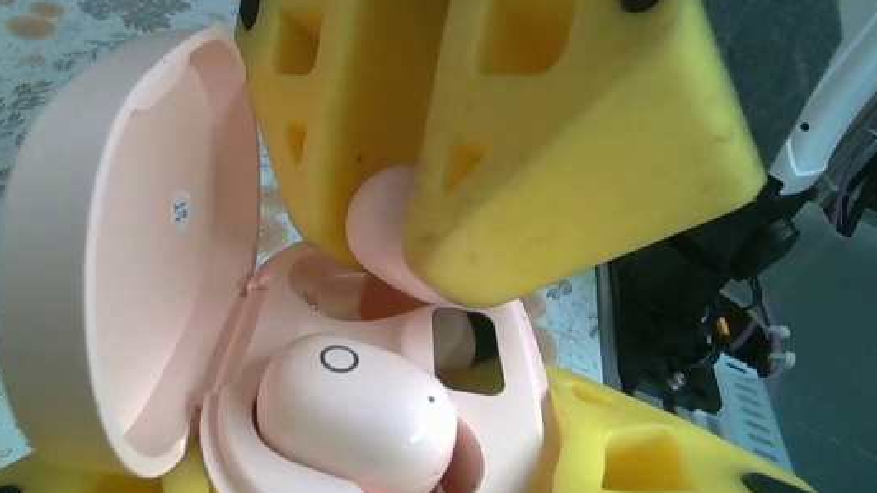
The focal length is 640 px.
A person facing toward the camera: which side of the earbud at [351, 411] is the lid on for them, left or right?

right

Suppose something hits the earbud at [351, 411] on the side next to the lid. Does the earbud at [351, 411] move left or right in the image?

right

